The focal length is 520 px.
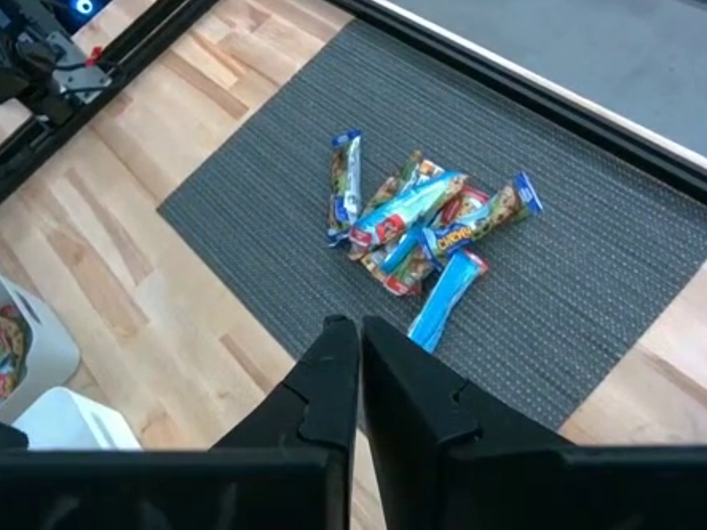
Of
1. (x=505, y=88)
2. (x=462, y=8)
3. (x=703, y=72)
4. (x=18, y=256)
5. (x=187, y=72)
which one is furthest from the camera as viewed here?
(x=462, y=8)

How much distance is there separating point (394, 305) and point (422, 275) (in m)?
0.04

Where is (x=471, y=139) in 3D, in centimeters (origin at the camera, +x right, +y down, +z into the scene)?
(12.5, -13.4, 56.2)

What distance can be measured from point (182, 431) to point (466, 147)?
414 millimetres

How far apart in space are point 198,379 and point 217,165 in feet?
0.86

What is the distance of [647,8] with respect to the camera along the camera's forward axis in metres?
1.55

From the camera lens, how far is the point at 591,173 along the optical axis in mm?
516

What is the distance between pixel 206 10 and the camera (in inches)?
29.65

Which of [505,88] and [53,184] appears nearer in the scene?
[505,88]

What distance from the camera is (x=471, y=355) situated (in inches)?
18.75

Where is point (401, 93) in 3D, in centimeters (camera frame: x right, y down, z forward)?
(5.5, -20.0, 60.8)

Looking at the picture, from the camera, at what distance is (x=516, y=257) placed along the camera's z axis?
19.75 inches

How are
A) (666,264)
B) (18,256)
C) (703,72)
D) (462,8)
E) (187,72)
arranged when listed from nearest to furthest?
(666,264) → (18,256) → (187,72) → (703,72) → (462,8)

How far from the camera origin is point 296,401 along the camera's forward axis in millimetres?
69

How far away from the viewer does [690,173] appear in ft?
1.59

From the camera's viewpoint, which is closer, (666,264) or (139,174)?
(666,264)

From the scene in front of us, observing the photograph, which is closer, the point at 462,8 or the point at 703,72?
the point at 703,72

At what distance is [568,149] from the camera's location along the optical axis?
1.745 ft

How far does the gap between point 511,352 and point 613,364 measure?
80 mm

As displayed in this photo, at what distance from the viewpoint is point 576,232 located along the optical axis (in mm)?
498

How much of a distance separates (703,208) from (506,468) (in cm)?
53.1

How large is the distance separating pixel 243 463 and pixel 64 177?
77.5 cm

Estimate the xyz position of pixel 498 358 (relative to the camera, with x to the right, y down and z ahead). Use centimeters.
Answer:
(12.7, 8.2, 47.0)
